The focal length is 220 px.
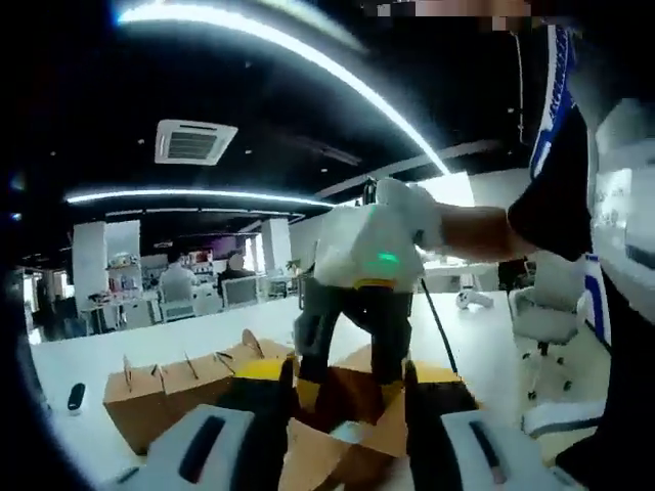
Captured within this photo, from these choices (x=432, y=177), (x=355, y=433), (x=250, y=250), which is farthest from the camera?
(x=250, y=250)

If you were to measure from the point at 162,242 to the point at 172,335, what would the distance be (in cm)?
548.7

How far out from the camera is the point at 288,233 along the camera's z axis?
578.4 cm

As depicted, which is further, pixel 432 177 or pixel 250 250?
pixel 250 250

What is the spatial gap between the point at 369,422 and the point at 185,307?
2.740 metres

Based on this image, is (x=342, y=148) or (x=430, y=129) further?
(x=342, y=148)

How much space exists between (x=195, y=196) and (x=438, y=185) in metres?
4.849

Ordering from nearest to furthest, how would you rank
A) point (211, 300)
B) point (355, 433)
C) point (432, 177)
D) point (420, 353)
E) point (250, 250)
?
point (355, 433) → point (420, 353) → point (211, 300) → point (432, 177) → point (250, 250)

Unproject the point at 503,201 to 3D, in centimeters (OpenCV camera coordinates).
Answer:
(295.2, -115.6, 308.5)

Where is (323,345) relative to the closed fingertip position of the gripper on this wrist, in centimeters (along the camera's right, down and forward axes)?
(-1.4, 1.6, 4.2)

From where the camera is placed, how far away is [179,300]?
2.037 meters

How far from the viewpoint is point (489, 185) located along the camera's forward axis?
320.7cm

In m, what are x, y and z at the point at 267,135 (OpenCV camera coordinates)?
(-0.964, -1.613, 2.255)

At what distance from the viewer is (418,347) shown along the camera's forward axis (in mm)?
416

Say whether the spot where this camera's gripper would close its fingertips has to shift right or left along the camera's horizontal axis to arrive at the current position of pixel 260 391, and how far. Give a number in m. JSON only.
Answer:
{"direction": "left", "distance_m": 0.032}

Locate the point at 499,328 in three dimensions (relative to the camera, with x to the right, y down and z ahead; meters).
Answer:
(0.374, 0.157, 0.401)

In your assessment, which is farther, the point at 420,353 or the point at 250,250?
the point at 250,250

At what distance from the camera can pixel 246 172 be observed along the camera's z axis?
10.077 ft

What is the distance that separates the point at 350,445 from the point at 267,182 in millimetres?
4182

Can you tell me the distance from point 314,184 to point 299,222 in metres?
1.634

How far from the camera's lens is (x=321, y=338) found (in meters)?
0.167

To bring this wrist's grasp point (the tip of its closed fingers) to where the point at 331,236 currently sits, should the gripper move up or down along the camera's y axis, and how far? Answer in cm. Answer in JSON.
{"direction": "up", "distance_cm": 6.9}

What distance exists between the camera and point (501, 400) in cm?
18.2

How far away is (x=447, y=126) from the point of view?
2.348 meters

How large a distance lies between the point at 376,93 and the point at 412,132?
90.2 cm

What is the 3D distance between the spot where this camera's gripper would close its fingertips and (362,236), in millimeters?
67

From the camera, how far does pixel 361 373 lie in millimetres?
208
